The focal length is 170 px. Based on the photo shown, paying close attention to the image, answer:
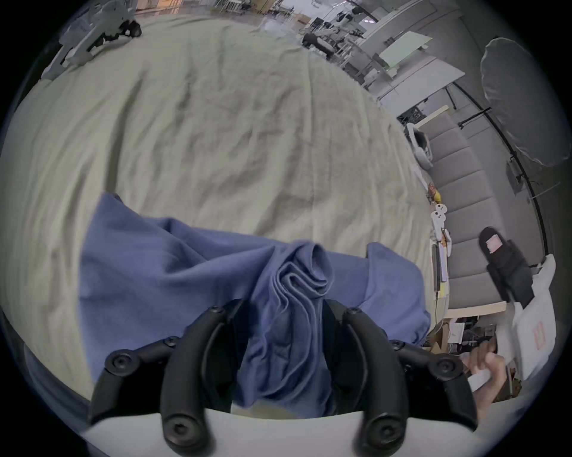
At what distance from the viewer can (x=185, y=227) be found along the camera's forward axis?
0.396ft

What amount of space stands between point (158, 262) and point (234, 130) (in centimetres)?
15.2

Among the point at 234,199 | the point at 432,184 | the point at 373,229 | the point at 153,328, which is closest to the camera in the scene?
the point at 153,328

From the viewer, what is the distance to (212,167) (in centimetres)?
14.1

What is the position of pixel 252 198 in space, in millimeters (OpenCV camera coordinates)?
(-31, -29, 154)

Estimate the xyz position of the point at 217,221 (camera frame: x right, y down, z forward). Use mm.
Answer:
(-57, -7, 133)

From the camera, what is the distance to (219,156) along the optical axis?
14.6 cm

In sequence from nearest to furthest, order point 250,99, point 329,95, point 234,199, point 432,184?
point 234,199, point 250,99, point 329,95, point 432,184

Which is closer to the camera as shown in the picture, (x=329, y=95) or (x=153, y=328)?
(x=153, y=328)

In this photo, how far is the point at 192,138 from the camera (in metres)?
0.136

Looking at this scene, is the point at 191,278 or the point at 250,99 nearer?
the point at 191,278

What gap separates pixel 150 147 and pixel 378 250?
315mm

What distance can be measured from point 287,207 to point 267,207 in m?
0.023

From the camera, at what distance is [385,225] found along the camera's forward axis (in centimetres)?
27.4

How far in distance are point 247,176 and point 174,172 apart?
7.0 cm

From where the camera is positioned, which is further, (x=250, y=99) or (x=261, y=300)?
(x=250, y=99)

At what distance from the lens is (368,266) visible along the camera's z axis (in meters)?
0.212

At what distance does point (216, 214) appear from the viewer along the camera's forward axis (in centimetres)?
13.4

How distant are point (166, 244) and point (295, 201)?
12.9cm

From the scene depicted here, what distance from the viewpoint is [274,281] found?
0.435 feet

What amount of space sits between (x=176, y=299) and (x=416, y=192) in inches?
26.10

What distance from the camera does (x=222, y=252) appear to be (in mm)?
132

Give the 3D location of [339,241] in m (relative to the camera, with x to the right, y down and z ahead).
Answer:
(0.065, 0.015, 0.198)
